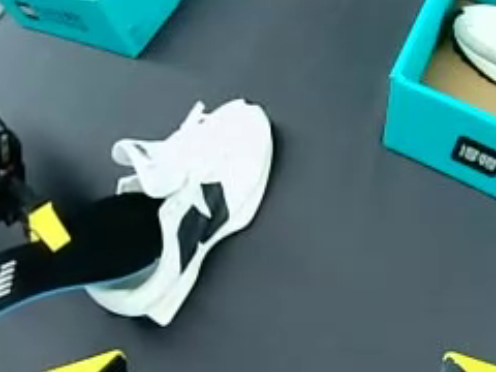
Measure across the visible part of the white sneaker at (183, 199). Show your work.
Actual size ≈ 25.4 cm
Edge pixels: (161, 322), (201, 103)
Apparent size = sqrt((201 - 161)^2 + (322 - 103)^2) = 223 px
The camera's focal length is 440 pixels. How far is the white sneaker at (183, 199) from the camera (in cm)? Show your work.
Depth = focal length * actual size / apparent size = 440 * 25.4 / 223 = 50.1 cm
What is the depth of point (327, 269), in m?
0.48
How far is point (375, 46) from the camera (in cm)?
57.0
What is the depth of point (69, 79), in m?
0.65
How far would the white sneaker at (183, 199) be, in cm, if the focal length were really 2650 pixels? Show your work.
Depth = focal length * actual size / apparent size = 2650 * 25.4 / 223 = 301.8 cm
